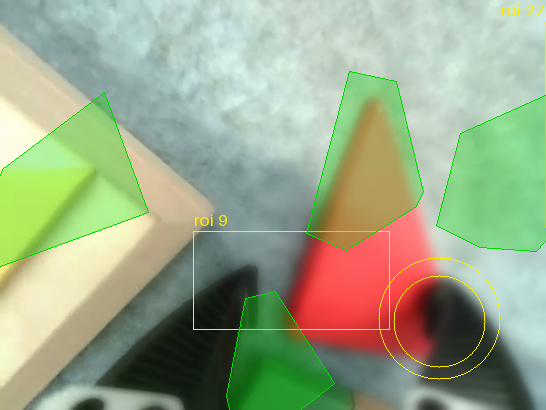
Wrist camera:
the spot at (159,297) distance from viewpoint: 12.6 cm
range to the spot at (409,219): 10.9 cm
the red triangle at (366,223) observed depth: 10.6 cm
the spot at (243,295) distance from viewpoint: 10.8 cm
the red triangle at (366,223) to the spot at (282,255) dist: 2.9 cm
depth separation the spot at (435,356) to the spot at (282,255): 3.3 cm
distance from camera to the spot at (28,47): 9.9 cm
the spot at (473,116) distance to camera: 10.4 cm
